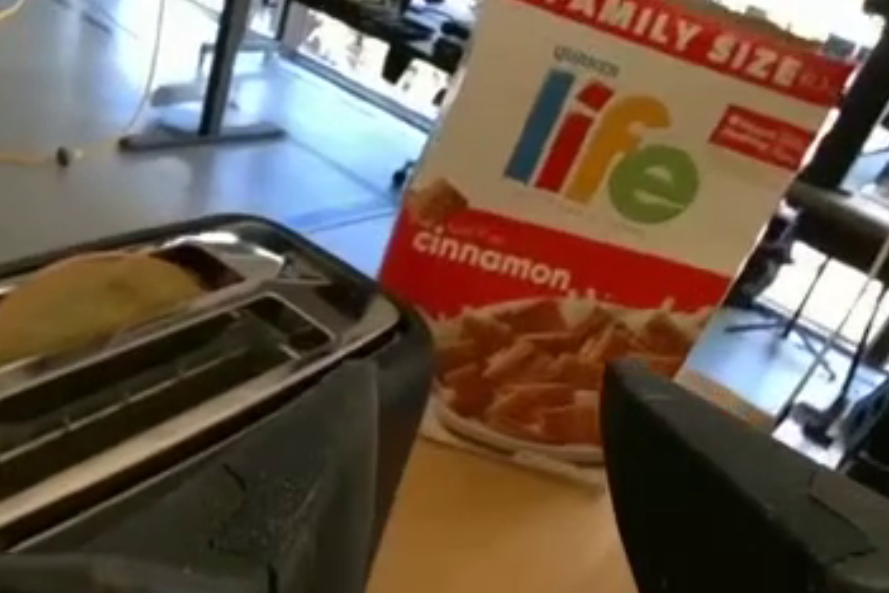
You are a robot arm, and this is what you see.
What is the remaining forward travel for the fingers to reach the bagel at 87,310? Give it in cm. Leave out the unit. 16.0
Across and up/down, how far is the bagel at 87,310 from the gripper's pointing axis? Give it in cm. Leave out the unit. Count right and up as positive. [-12.2, -6.1]
